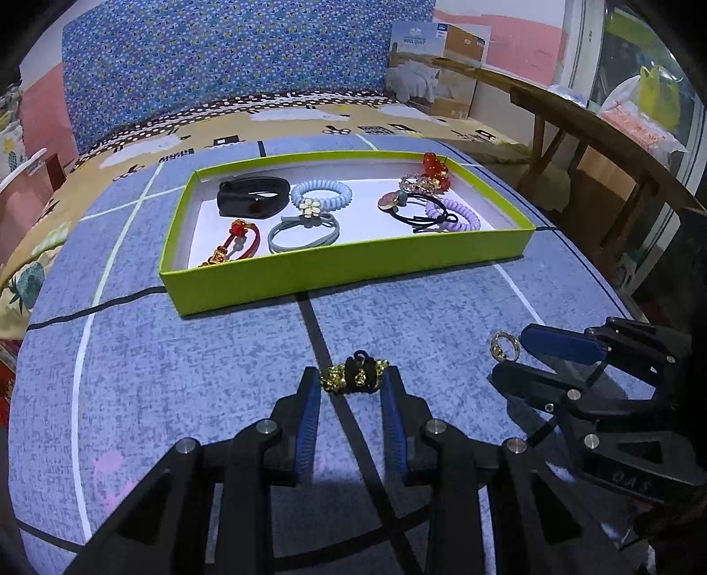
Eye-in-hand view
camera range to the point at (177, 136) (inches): 24.6
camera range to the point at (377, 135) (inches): 15.5
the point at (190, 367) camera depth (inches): 4.8
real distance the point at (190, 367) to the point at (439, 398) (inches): 5.0
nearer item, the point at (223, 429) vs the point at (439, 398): point at (223, 429)
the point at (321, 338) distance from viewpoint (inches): 5.6
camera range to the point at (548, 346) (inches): 5.3
